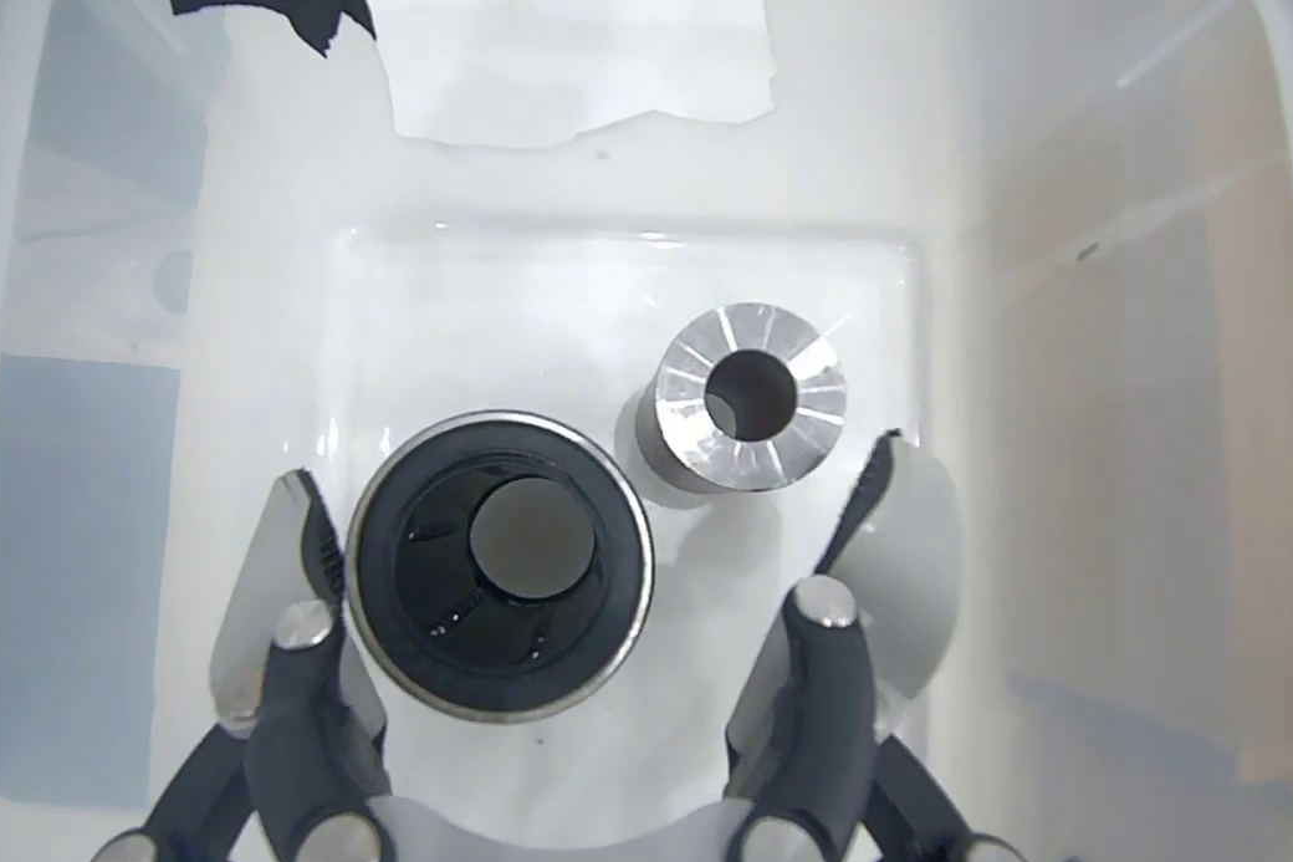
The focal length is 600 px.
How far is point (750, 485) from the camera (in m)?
0.12
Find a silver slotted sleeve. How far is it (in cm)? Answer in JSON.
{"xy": [685, 408], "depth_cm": 11.9}
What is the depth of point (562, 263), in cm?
17.2
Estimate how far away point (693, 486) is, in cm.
14.3
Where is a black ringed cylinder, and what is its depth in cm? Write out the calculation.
Location: (433, 581)
Opposite edges: (500, 412), (500, 723)
Size in the image = 723 - 412 = 311 px
Physical size ≈ 5.1 cm
Distance from the camera = focal length * physical size / size in the image = 600 * 5.1 / 311 = 9.8 cm
